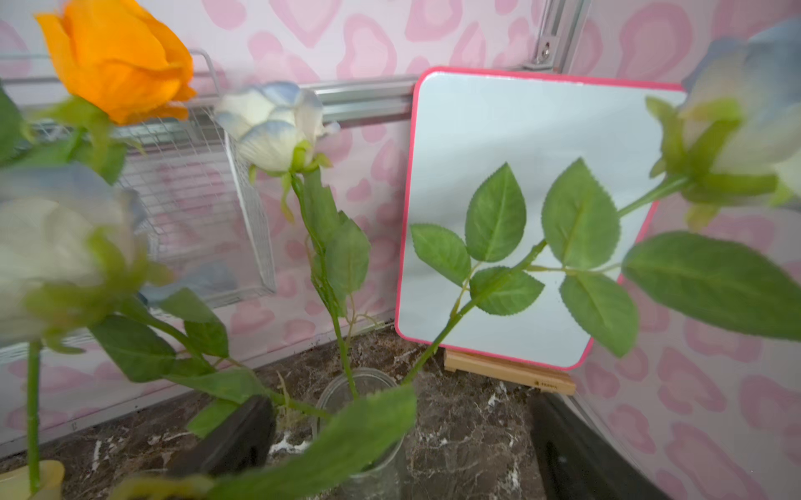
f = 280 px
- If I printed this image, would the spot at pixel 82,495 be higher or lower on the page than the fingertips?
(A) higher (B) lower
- (B)
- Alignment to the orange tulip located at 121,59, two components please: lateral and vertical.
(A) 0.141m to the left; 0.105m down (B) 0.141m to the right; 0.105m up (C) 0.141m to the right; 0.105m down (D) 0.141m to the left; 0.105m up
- (D)
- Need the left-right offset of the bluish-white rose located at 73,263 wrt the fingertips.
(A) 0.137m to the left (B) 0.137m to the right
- (A)
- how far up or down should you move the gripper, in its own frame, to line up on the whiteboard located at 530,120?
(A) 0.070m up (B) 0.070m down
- (A)
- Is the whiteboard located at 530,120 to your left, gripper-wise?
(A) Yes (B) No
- (B)
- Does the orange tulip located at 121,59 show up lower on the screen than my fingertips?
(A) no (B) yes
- (A)
